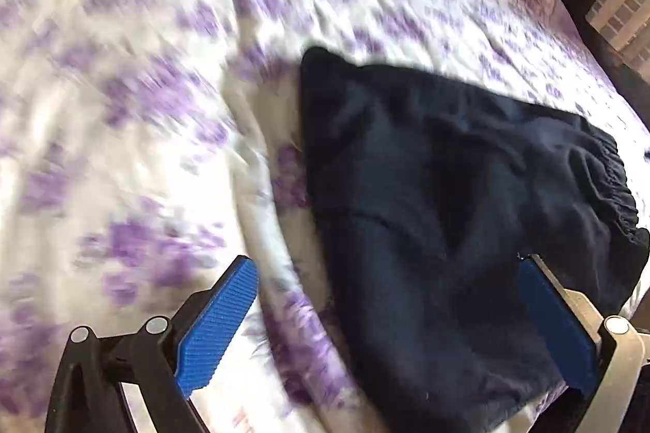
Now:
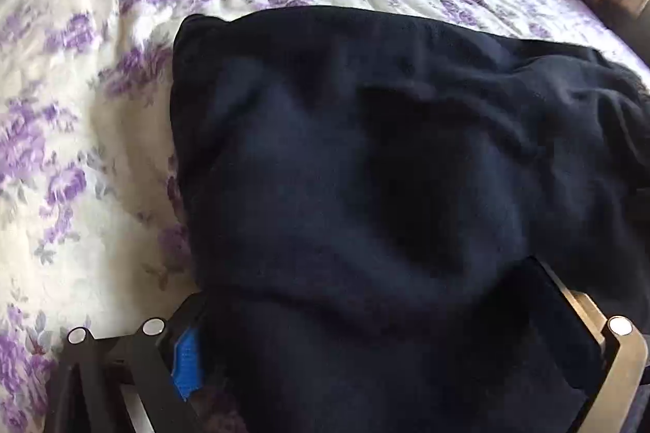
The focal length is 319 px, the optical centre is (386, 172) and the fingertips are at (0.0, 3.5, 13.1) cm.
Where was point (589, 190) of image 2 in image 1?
[562, 207]
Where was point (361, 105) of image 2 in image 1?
[426, 128]
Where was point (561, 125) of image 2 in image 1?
[545, 163]
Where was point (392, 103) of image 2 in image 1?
[444, 131]
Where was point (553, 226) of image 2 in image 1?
[539, 224]
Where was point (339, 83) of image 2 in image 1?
[414, 112]
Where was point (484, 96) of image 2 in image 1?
[499, 136]
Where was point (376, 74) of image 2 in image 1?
[435, 110]
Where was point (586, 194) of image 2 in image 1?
[560, 209]
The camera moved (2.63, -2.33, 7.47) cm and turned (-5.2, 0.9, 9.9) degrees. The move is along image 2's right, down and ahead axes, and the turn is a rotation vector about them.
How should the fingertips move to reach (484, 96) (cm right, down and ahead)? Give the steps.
Same point in image 1: (499, 136)
Lens distortion: small
With the camera's turn undone = (499, 136) rotated by (5.2, -0.9, -9.9) degrees = (485, 88)
Disparity in y = 88 - 96 = -8 px, too small to triangulate
Estimated depth ≈ 12.5 cm
Right of the camera ≈ 4.1 cm
Down from the camera ≈ -3.2 cm
Offset = (right, down, depth) - fingertips = (4.1, -3.2, 12.5) - (0.0, 3.5, 13.1) = (4.1, -6.7, -0.6) cm
Would the fingertips close on that exact spot? no
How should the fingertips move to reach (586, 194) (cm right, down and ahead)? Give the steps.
Same point in image 1: (560, 209)
Lens distortion: too large to triangulate
Estimated depth ≈ 11.7 cm
Right of the camera ≈ 8.6 cm
Down from the camera ≈ 1.0 cm
Offset = (right, down, depth) - fingertips = (8.6, 1.0, 11.7) - (0.0, 3.5, 13.1) = (8.6, -2.5, -1.4) cm
Would the fingertips close on that exact spot? no
